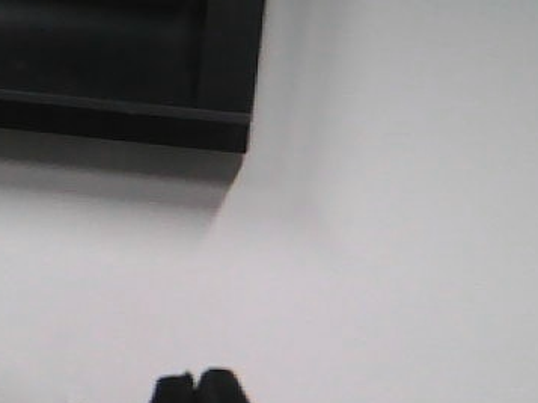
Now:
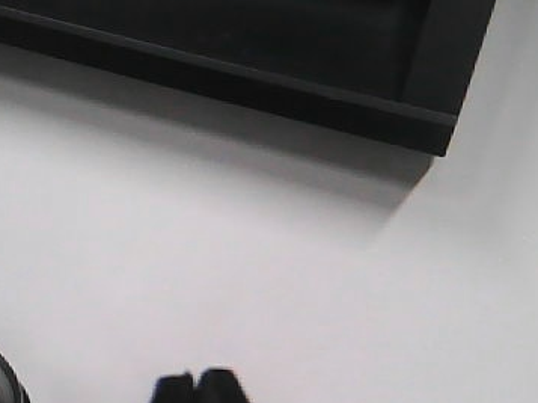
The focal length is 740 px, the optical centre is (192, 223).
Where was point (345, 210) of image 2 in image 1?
[171, 219]
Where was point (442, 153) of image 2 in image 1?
[244, 150]
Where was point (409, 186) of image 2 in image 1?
[224, 187]
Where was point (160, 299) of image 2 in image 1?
[4, 339]
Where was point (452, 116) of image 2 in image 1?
[246, 115]
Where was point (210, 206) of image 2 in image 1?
[38, 236]
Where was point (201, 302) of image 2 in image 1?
[46, 334]
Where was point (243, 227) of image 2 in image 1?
[75, 251]
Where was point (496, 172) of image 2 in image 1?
[301, 162]
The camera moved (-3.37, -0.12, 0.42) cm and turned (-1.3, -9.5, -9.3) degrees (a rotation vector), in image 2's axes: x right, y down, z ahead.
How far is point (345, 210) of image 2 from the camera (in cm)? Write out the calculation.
In image 1: (171, 219)
Lens distortion: small
Corrected for the turn = (171, 219) rotated by (1.3, 9.5, 9.3) degrees = (296, 209)
Disparity in x = 296 - 345 = -49 px
Pixels from centre = 296 - 192 = 104 px
Depth = (focal length * move right - pixels from centre * move ahead) / disparity = (740 * (-3.37) - 104 * 0.42) / (-49) = (-2493.8 - 43.68) / (-49) = -2537.48 / (-49) = 51.8 cm
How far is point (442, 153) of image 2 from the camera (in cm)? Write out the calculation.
In image 1: (244, 150)
Lens distortion: small
Corrected for the turn = (244, 150) rotated by (1.3, 9.5, 9.3) degrees = (383, 151)
Disparity in x = 383 - 442 = -59 px
Pixels from centre = 383 - 192 = 191 px
Depth = (focal length * move right - pixels from centre * move ahead) / disparity = (740 * (-3.37) - 191 * 0.42) / (-59) = (-2493.8 - 80.22) / (-59) = -2574.02 / (-59) = 43.6 cm
